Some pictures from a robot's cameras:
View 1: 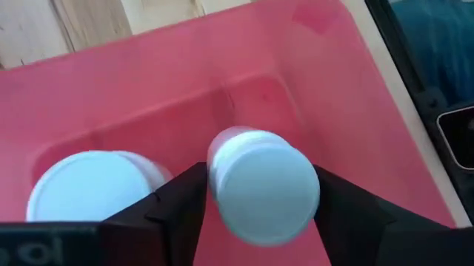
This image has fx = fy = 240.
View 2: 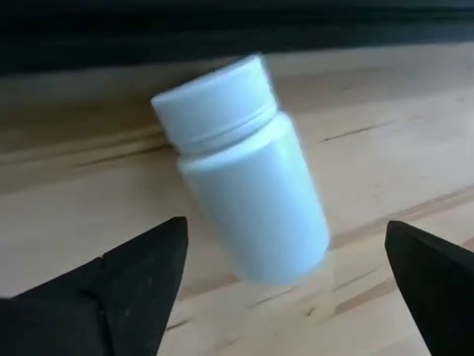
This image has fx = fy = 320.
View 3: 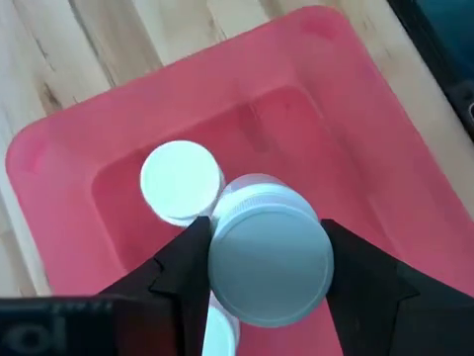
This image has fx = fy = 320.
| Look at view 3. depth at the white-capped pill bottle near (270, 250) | 0.090 meters. |
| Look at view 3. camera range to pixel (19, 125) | 0.221 meters. |
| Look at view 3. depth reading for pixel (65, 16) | 0.239 meters. |
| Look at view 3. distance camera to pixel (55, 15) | 0.239 meters. |
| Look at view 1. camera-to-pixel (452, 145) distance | 0.169 meters. |
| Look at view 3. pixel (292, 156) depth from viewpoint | 0.224 meters. |
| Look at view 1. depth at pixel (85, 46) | 0.154 meters. |
